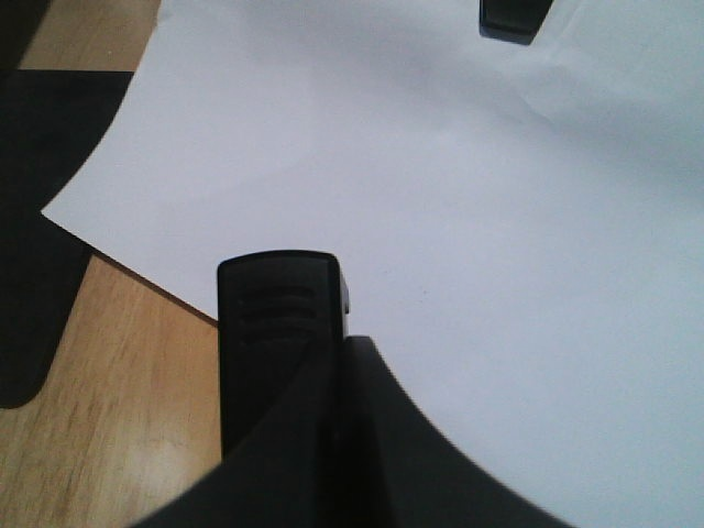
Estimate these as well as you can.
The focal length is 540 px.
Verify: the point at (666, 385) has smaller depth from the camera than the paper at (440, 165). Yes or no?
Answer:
yes
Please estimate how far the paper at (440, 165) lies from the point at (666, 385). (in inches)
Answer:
4.9 inches
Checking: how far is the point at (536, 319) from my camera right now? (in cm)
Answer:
21.1 centimeters
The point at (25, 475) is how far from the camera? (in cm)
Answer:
20.6 centimeters
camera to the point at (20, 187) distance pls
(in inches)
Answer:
10.2 inches
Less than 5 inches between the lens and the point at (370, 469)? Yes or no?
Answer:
yes
